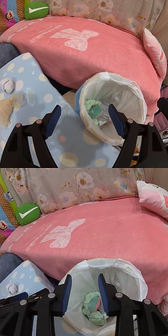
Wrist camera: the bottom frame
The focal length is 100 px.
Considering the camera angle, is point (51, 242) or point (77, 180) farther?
point (77, 180)

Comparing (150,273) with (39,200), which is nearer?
(150,273)

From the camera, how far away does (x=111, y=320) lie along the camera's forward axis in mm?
306

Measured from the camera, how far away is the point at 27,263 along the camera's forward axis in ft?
1.647

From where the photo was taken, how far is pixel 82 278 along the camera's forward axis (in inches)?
14.07

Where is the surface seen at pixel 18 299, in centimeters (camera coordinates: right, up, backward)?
(-14.7, -10.4, -15.8)

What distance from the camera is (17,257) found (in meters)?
0.722

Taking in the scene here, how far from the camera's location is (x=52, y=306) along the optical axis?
0.068m

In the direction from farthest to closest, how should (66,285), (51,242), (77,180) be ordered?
(77,180) → (51,242) → (66,285)

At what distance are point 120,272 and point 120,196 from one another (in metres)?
0.720

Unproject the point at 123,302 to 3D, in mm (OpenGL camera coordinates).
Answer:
(32, -42, -67)

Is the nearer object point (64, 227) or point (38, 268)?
point (38, 268)

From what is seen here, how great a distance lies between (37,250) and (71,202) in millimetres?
691

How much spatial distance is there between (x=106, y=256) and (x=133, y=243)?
0.112 meters

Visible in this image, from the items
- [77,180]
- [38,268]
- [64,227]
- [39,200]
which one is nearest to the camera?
[38,268]

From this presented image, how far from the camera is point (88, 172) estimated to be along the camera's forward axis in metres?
0.613

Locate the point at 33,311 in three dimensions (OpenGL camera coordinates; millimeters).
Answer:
(-44, -51, -63)

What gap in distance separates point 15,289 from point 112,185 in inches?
38.46

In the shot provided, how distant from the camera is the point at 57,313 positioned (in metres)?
0.064

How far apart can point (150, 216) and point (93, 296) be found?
509mm

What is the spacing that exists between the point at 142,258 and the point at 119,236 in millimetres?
135

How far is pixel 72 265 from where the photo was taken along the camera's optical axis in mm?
408

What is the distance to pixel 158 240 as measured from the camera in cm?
28.2
